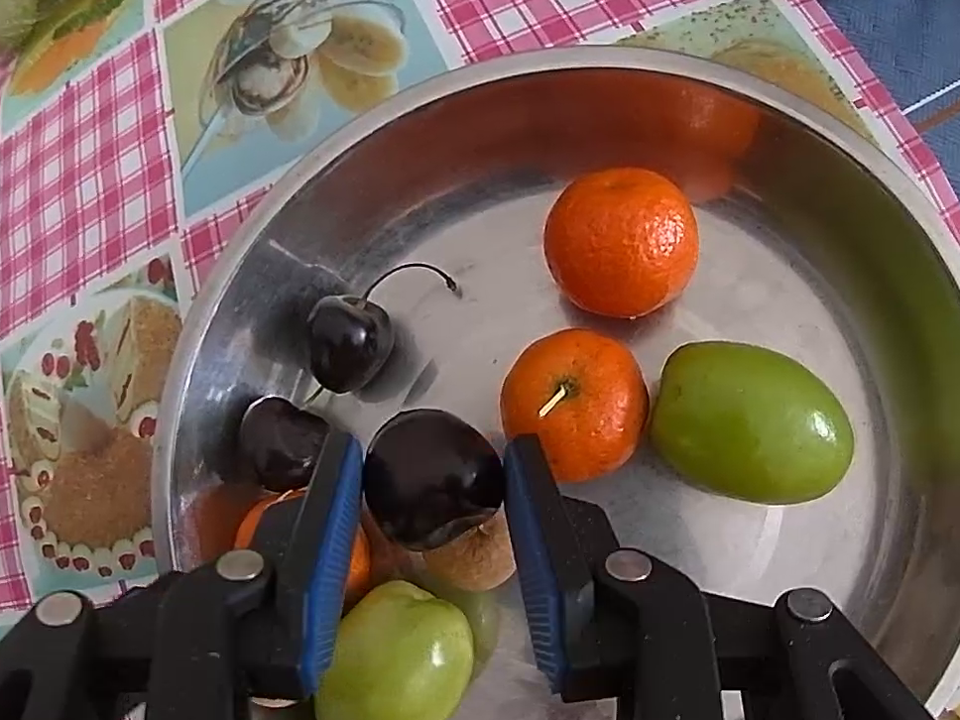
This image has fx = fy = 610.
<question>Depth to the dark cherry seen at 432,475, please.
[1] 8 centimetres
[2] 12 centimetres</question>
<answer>2</answer>
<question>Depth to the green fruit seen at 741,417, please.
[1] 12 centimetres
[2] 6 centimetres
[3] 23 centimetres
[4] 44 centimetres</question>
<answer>1</answer>
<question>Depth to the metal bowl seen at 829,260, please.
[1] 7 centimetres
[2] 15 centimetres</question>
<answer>2</answer>
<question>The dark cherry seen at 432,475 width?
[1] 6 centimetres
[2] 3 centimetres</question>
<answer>2</answer>
